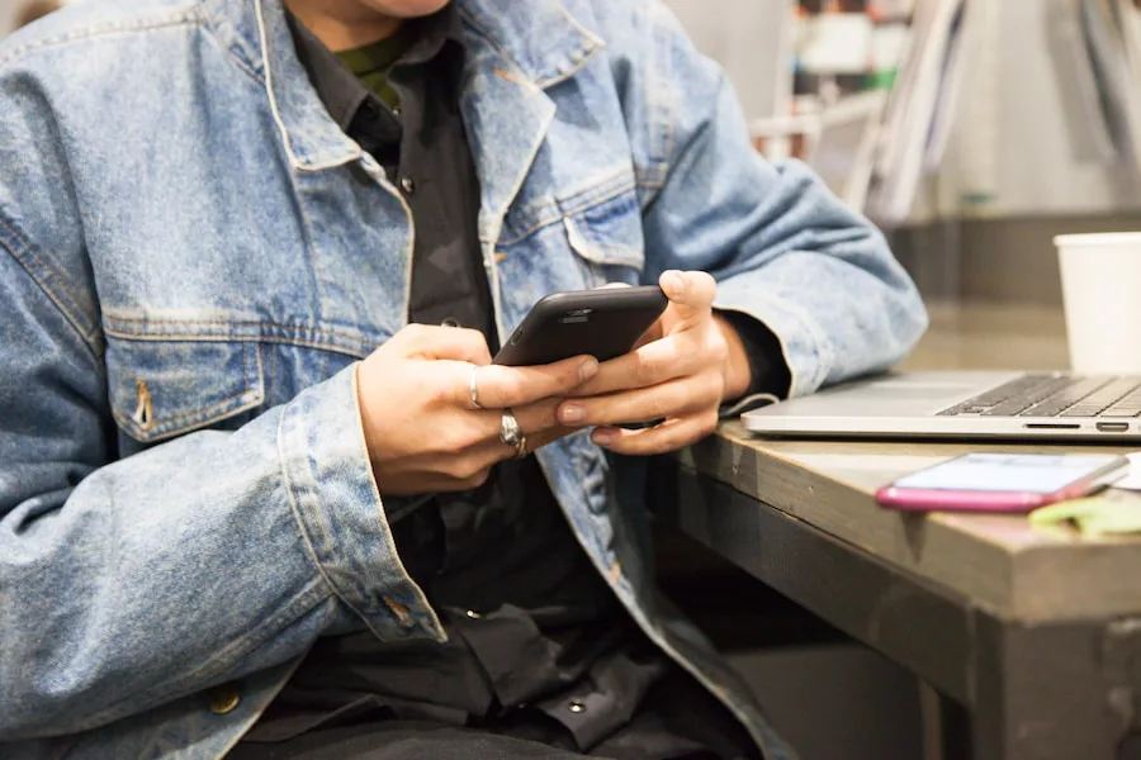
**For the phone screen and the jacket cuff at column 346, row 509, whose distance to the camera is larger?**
the jacket cuff

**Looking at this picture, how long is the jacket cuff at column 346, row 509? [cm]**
about 15.1 centimetres

